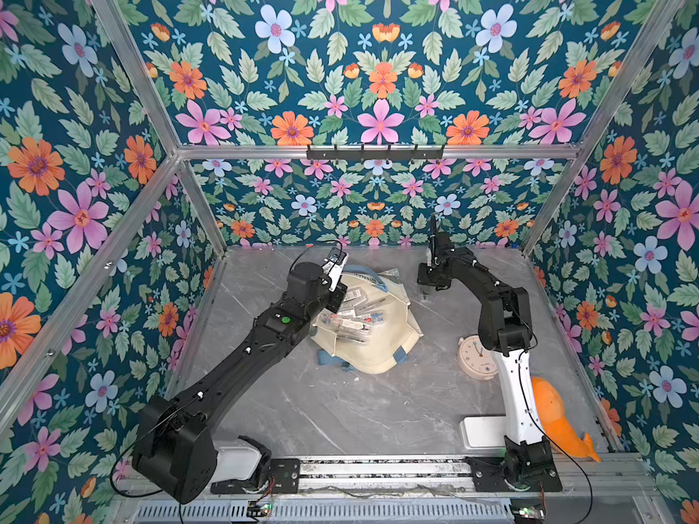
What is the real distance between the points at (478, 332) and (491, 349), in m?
0.048
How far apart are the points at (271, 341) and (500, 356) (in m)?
0.467
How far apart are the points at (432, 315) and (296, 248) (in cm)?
57.9
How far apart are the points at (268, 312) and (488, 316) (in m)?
0.442
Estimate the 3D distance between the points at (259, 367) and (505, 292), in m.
0.517
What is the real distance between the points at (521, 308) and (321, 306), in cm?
42.0
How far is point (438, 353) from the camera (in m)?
0.960
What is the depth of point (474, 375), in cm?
89.3
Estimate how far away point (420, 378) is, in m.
0.912
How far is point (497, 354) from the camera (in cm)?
68.4
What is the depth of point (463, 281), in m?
0.790
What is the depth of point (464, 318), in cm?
103.7
